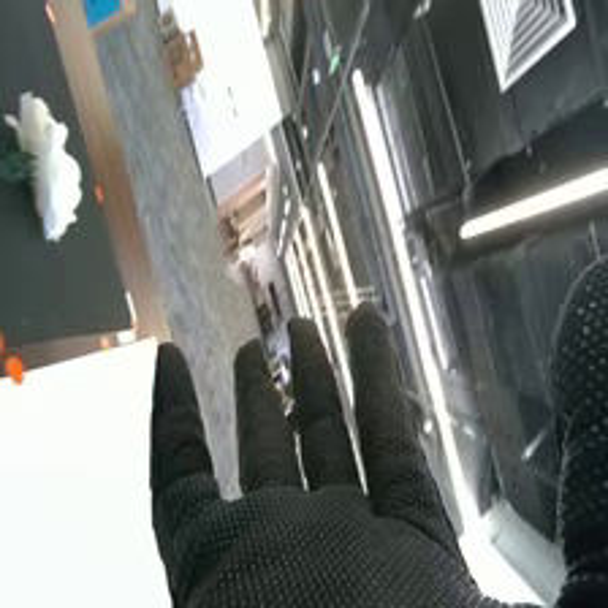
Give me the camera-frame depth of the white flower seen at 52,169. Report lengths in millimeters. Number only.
267
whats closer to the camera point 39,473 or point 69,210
point 39,473
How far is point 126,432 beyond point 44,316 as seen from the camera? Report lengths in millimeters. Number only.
74
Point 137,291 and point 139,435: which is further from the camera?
point 137,291
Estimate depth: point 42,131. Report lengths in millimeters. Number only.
266
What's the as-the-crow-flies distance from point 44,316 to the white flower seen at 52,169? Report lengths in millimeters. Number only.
73
